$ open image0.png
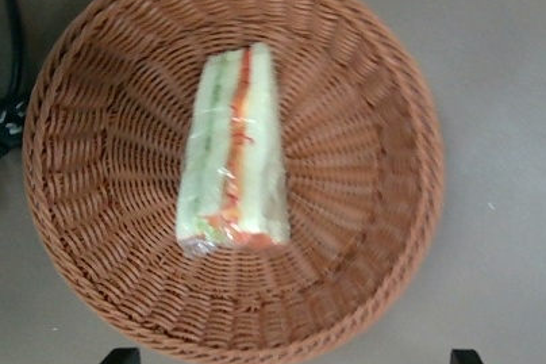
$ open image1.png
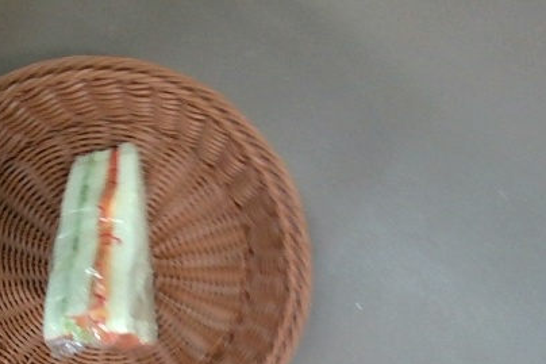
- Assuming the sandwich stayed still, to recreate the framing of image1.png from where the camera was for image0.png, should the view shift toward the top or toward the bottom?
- Toward the top
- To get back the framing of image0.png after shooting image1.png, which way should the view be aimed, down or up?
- Down
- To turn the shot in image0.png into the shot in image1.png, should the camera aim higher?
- Yes
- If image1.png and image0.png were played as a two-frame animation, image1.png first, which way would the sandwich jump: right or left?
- Right
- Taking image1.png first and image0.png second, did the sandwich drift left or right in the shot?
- Right
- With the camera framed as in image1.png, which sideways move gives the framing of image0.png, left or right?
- Left
